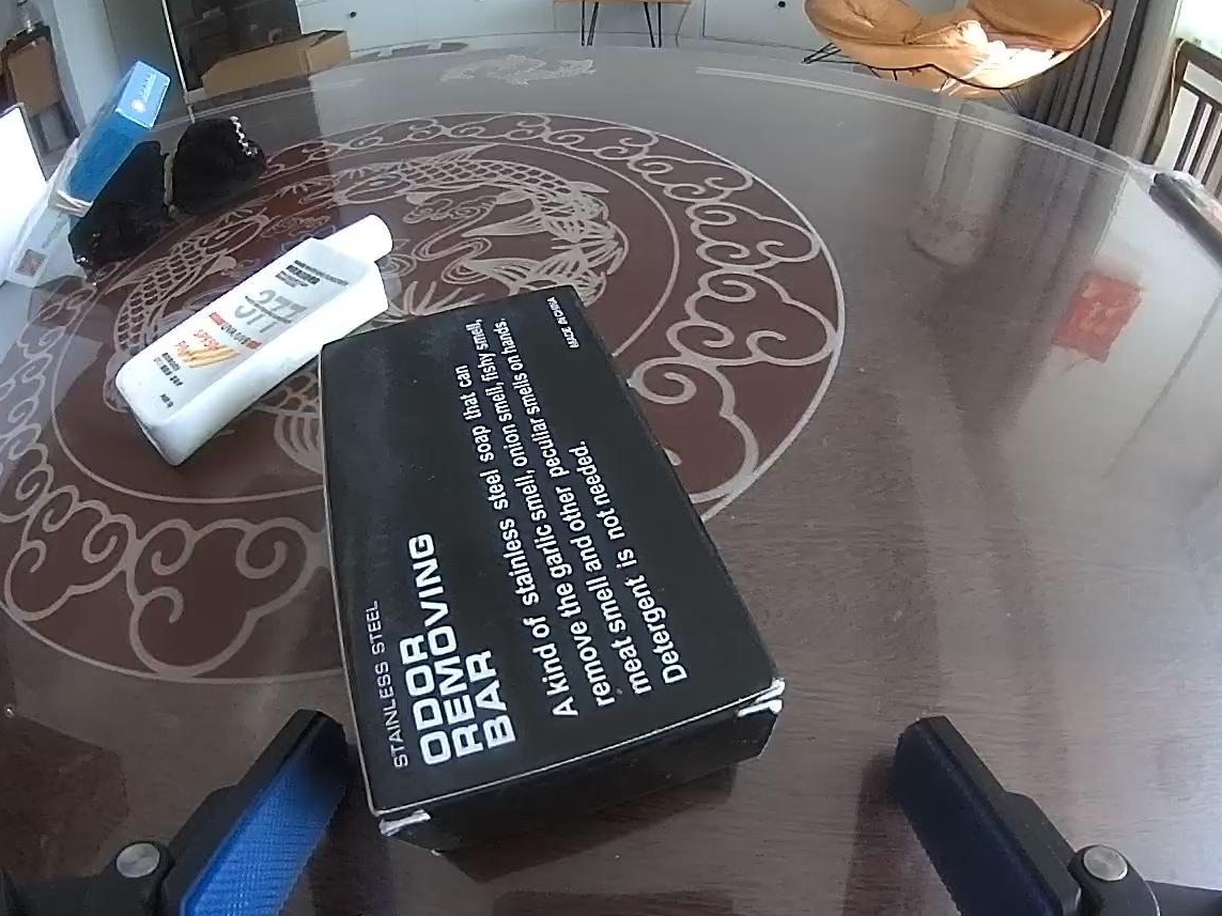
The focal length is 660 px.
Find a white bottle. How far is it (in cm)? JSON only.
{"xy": [251, 330], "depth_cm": 17.0}
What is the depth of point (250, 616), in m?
0.133
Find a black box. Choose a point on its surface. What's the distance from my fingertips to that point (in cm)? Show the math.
Where the fingertips would meet: pixel (621, 713), depth ≈ 12.9 cm
Black box: pixel (529, 568), depth ≈ 10.1 cm
Ahead = object depth - fingertip depth = 10.1 - 12.9 = -2.8 cm
Right of the fingertips ≈ -1.4 cm
Down from the fingertips ≈ -3.1 cm
Total distance = √(ahead² + right² + down²) = √((-2.8)² + (-1.4)² + (-3.1)²) = 4.4 cm
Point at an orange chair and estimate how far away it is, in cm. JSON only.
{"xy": [958, 27], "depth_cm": 112.9}
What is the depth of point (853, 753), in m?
0.117
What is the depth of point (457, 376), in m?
0.127
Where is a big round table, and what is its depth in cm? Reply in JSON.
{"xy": [978, 461], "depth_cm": 16.3}
